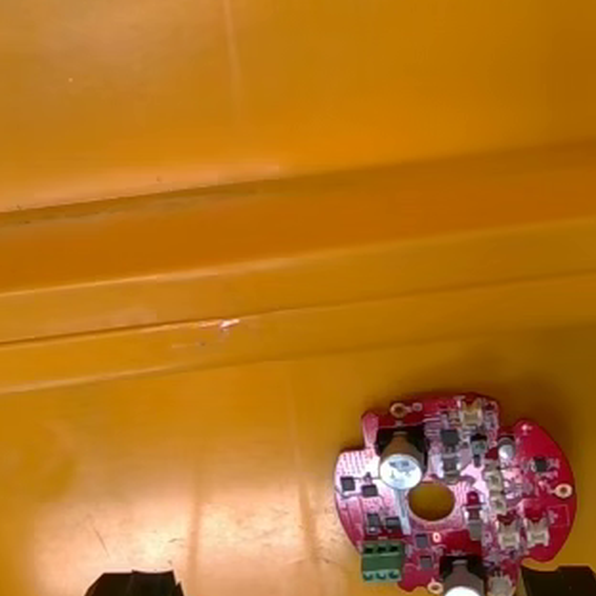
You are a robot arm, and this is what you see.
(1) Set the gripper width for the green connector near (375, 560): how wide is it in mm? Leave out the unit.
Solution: 16
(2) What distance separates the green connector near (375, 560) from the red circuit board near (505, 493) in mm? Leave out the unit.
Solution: 57
